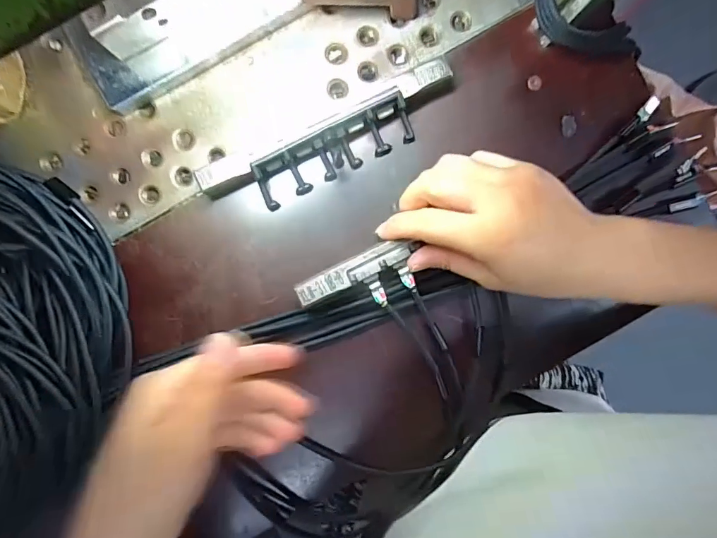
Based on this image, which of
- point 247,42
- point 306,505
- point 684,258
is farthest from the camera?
point 306,505

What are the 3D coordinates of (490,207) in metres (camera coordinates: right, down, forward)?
(0.073, -0.034, 0.229)

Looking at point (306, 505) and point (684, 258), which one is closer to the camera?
point (684, 258)

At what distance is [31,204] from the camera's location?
24.4 cm

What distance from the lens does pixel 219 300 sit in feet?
0.943

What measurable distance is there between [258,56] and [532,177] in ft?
0.642

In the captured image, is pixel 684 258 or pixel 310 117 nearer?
pixel 684 258

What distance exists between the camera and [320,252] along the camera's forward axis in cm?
36.4

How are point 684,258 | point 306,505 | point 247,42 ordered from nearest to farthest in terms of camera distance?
point 684,258 → point 247,42 → point 306,505

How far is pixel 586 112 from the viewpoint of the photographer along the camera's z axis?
28.5cm

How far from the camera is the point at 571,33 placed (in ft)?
0.849

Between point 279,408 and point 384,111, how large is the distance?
0.199 metres

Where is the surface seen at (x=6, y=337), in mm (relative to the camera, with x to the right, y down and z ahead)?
(-209, 40, 245)

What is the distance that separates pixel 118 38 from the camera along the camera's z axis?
0.246 m

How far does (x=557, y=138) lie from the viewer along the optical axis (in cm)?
28.6

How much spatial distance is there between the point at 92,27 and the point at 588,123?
1.032 feet

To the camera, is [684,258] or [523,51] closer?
[684,258]

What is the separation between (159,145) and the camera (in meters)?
0.281

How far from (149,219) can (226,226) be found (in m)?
0.052

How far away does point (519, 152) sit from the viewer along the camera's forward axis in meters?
0.286

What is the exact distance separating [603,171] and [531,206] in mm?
97

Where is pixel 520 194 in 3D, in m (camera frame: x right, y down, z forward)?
(0.090, -0.041, 0.229)

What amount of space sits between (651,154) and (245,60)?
0.284 meters
